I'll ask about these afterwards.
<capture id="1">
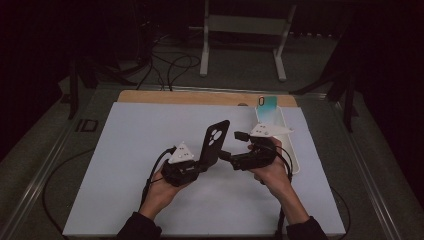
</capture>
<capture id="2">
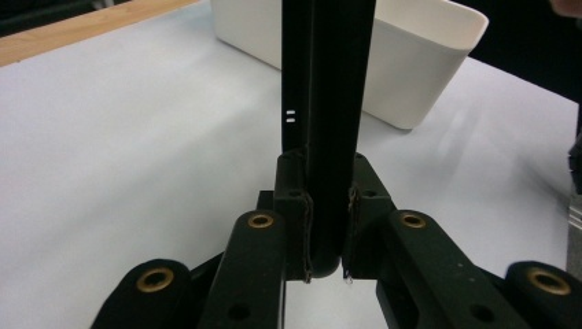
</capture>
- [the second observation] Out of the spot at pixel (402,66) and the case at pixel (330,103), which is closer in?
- the case at pixel (330,103)
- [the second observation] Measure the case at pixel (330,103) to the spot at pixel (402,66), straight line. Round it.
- about 21 cm
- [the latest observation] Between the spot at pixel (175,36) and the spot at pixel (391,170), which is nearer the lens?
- the spot at pixel (391,170)
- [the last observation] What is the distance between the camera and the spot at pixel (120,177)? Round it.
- about 22 cm
